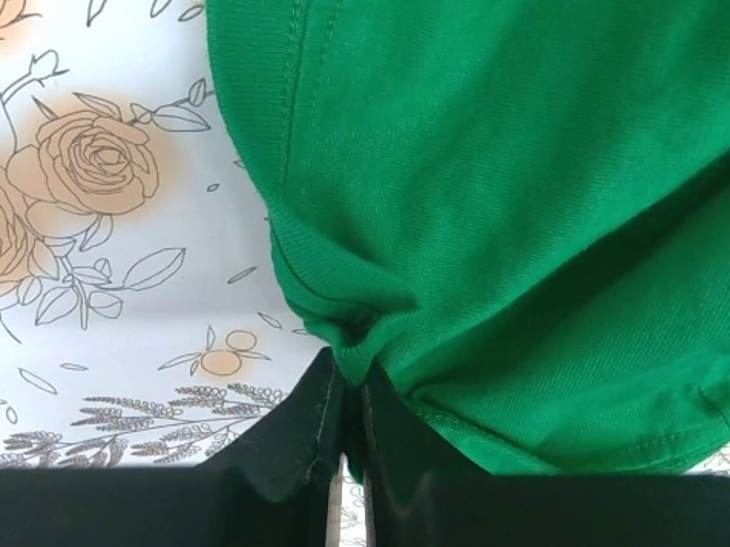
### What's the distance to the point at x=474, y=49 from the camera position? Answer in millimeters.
122mm.

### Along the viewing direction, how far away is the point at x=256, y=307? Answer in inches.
6.4in.

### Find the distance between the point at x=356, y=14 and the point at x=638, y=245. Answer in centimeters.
9.0cm.

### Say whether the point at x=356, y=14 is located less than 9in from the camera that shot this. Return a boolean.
True

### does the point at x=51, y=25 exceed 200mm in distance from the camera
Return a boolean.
False

